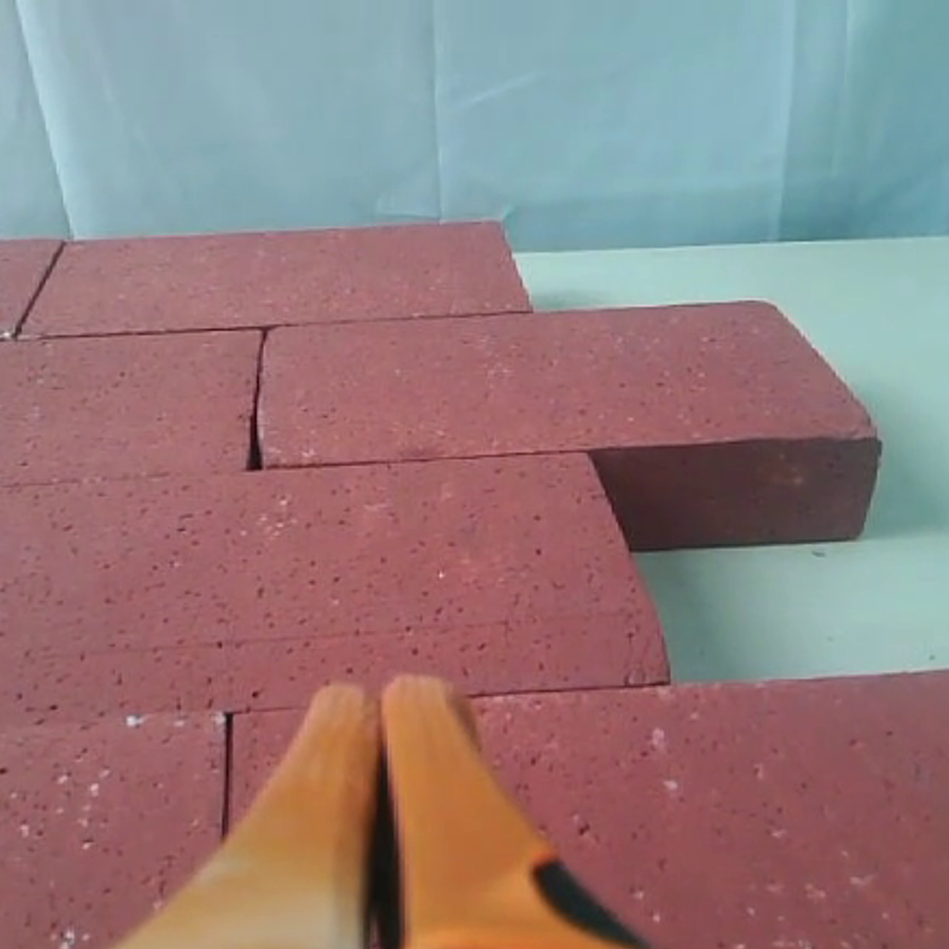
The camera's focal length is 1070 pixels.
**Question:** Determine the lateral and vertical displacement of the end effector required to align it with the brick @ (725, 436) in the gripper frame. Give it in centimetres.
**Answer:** right 12.8 centimeters, down 5.3 centimeters

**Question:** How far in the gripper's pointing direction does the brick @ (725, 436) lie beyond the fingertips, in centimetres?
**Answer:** about 27.6 centimeters

